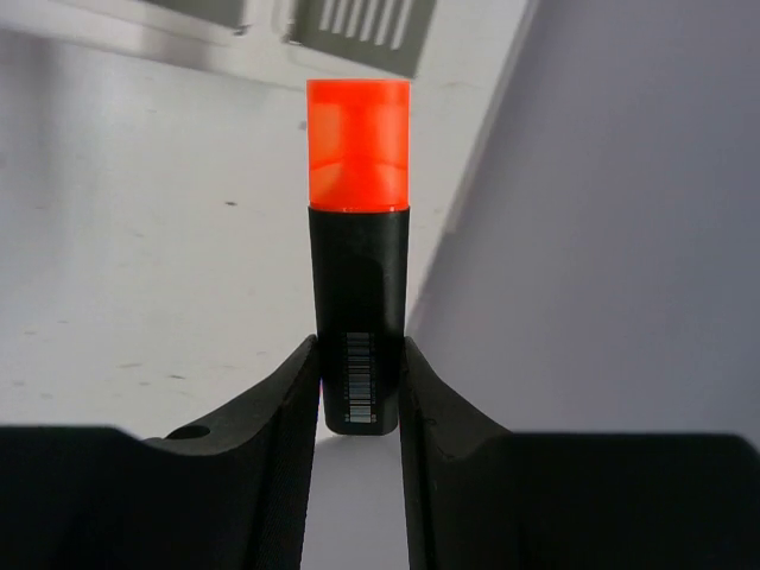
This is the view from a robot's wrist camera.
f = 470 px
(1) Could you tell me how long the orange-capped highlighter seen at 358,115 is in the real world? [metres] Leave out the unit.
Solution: 0.101
